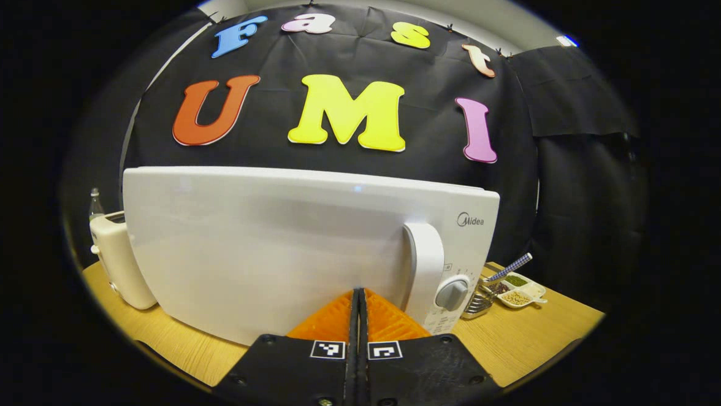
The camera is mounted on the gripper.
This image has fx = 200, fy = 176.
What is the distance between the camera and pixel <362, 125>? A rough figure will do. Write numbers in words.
fifty-three centimetres
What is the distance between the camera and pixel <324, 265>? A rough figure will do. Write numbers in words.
fourteen centimetres
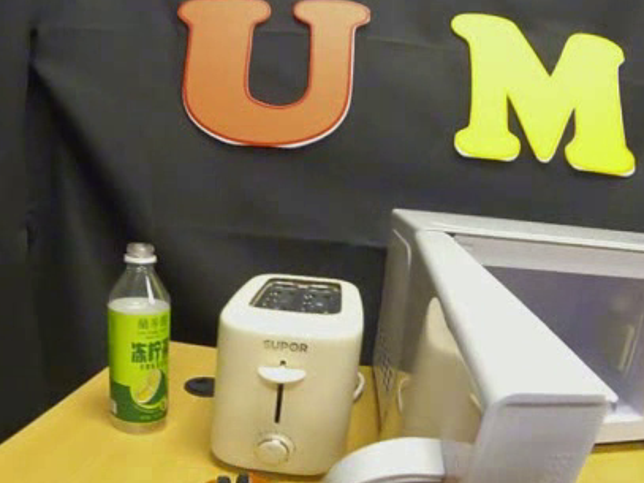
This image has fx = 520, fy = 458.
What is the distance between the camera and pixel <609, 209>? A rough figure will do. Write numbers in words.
seventy-eight centimetres
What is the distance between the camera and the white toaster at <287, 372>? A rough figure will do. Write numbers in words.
thirty-nine centimetres
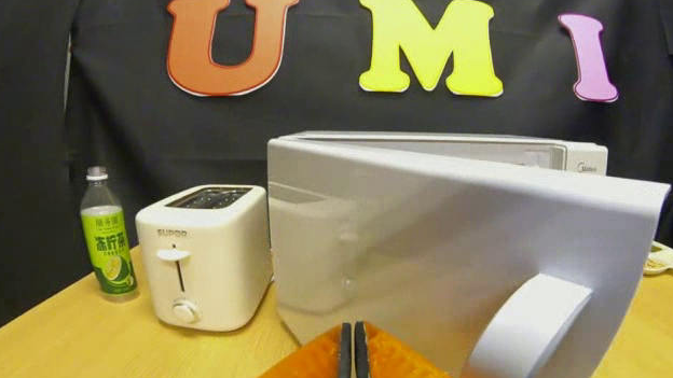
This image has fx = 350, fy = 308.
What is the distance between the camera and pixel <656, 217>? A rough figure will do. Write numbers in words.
seven centimetres
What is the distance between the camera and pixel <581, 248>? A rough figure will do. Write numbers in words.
ten centimetres
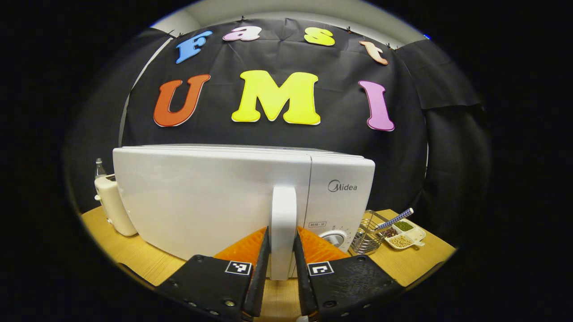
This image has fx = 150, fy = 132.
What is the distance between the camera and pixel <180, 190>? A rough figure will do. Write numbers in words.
twelve centimetres
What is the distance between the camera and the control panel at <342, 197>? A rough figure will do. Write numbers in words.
thirteen centimetres
